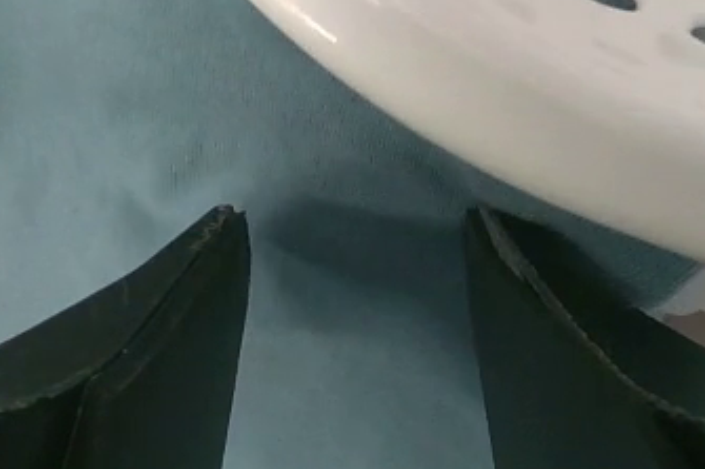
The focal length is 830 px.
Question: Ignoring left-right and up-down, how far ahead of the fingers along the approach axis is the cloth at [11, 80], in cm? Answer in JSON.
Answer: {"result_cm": 4.1}

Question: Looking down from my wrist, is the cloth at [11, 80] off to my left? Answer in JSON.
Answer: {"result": true}

